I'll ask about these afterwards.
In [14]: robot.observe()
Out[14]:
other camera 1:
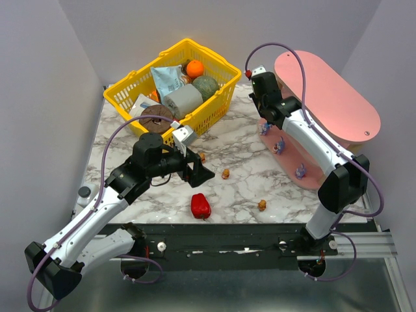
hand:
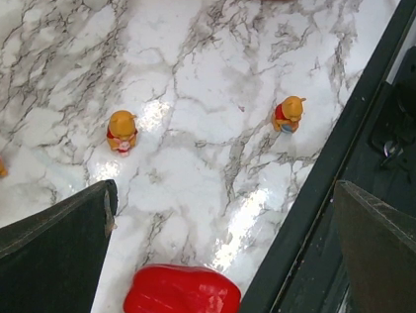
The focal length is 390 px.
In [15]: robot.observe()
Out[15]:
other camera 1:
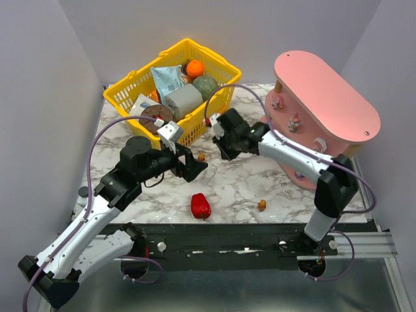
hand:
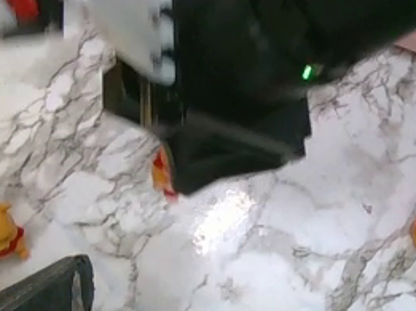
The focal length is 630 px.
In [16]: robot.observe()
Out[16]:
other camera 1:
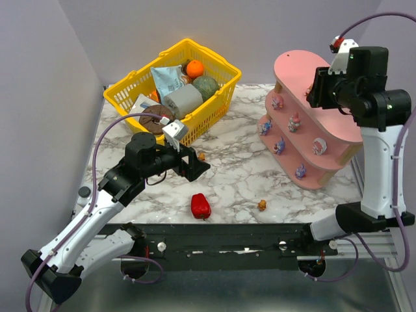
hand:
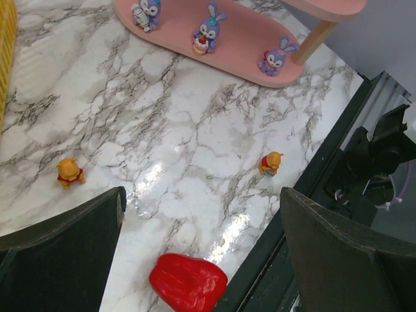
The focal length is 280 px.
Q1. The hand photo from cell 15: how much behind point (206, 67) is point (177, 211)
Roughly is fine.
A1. 19 cm

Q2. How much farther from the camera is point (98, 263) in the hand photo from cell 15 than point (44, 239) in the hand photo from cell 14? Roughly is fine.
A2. 32 cm

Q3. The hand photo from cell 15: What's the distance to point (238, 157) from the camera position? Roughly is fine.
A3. 30 cm

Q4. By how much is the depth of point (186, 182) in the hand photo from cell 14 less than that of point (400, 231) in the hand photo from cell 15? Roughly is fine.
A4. 6 cm

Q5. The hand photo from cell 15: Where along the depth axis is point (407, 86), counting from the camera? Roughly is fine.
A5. 54 cm

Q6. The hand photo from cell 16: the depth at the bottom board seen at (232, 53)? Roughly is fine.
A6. 53 cm

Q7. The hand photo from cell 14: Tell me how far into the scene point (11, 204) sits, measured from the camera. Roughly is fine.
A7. 36 cm

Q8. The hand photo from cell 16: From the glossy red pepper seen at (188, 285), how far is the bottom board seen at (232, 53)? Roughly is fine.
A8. 41 cm

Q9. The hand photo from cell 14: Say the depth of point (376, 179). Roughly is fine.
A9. 47 cm

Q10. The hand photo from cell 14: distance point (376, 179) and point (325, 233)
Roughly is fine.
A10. 10 cm

